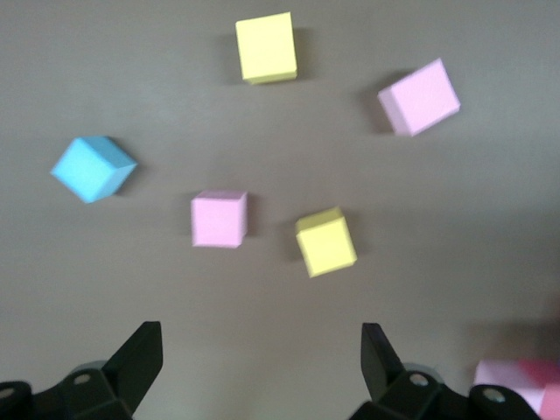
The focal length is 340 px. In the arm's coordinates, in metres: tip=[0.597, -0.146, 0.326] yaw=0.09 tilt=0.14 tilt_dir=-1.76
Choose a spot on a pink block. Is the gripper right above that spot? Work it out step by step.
Pink block: pixel (421, 100)
Going straight down, the gripper lands at: (284, 205)
Error right in the image ≈ 0.160 m
Error up in the image ≈ 0.135 m
Image right, in the arm's axes = (cos(yaw), sin(yaw)) = (cos(0.09), sin(0.09)) = (0.996, 0.090)
Image up, in the arm's axes = (-sin(yaw), cos(yaw)) = (-0.090, 0.996)
Move = error right · image right + error up · image up = 0.160 · (0.996, 0.090) + 0.135 · (-0.090, 0.996) = (0.147, 0.149) m
Target = tip + move = (0.597, -0.146) + (0.147, 0.149) = (0.744, 0.003) m
Distance to move = √(0.147² + 0.149²) = 0.209 m
Lined up (within 0.02 m)? 0.209 ≥ 0.02, so no
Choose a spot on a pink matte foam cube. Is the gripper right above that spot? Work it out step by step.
Pink matte foam cube: pixel (219, 212)
Going straight down, the gripper lands at: (284, 205)
Error right in the image ≈ -0.082 m
Error up in the image ≈ 0.005 m (as if seen from straight overhead; perspective puts the point's pixel below the landing spot)
Image right, in the arm's axes = (cos(yaw), sin(yaw)) = (cos(0.09), sin(0.09)) = (0.996, 0.090)
Image up, in the arm's axes = (-sin(yaw), cos(yaw)) = (-0.090, 0.996)
Move = error right · image right + error up · image up = -0.082 · (0.996, 0.090) + 0.005 · (-0.090, 0.996) = (-0.082, -0.002) m
Target = tip + move = (0.597, -0.146) + (-0.082, -0.002) = (0.515, -0.148) m
Distance to move = √((-0.082)² + (-0.002)²) = 0.082 m
Lined up (within 0.02 m)? 0.082 ≥ 0.02, so no
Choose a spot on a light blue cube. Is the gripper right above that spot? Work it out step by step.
Light blue cube: pixel (92, 166)
Going straight down, the gripper lands at: (284, 205)
Error right in the image ≈ -0.239 m
Error up in the image ≈ 0.066 m
Image right, in the arm's axes = (cos(yaw), sin(yaw)) = (cos(0.09), sin(0.09)) = (0.996, 0.090)
Image up, in the arm's axes = (-sin(yaw), cos(yaw)) = (-0.090, 0.996)
Move = error right · image right + error up · image up = -0.239 · (0.996, 0.090) + 0.066 · (-0.090, 0.996) = (-0.244, 0.044) m
Target = tip + move = (0.597, -0.146) + (-0.244, 0.044) = (0.353, -0.102) m
Distance to move = √((-0.244)² + 0.044²) = 0.248 m
Lined up (within 0.02 m)? 0.248 ≥ 0.02, so no
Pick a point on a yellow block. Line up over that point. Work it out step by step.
Yellow block: pixel (265, 38)
Going straight down, the gripper lands at: (284, 205)
Error right in the image ≈ -0.016 m
Error up in the image ≈ 0.204 m
Image right, in the arm's axes = (cos(yaw), sin(yaw)) = (cos(0.09), sin(0.09)) = (0.996, 0.090)
Image up, in the arm's axes = (-sin(yaw), cos(yaw)) = (-0.090, 0.996)
Move = error right · image right + error up · image up = -0.016 · (0.996, 0.090) + 0.204 · (-0.090, 0.996) = (-0.034, 0.202) m
Target = tip + move = (0.597, -0.146) + (-0.034, 0.202) = (0.563, 0.056) m
Distance to move = √((-0.034)² + 0.202²) = 0.205 m
Already lined up (within 0.02 m)? 0.205 ≥ 0.02, so no
